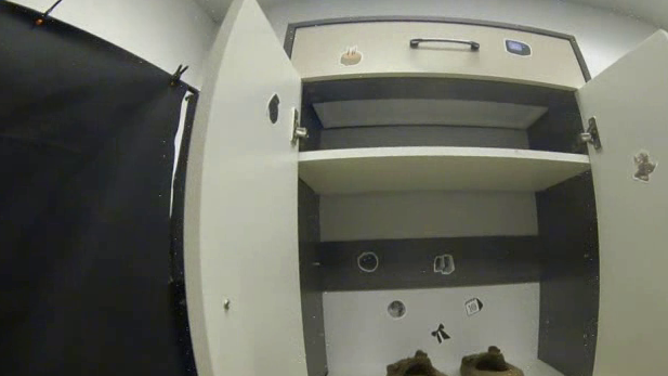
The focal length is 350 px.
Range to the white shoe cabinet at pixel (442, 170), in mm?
574 mm

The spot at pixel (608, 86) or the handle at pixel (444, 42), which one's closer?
the spot at pixel (608, 86)

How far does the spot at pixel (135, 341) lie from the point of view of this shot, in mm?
798 mm

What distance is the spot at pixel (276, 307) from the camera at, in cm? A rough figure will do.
38 cm

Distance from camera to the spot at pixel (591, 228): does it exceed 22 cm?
yes

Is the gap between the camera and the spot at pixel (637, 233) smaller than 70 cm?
yes

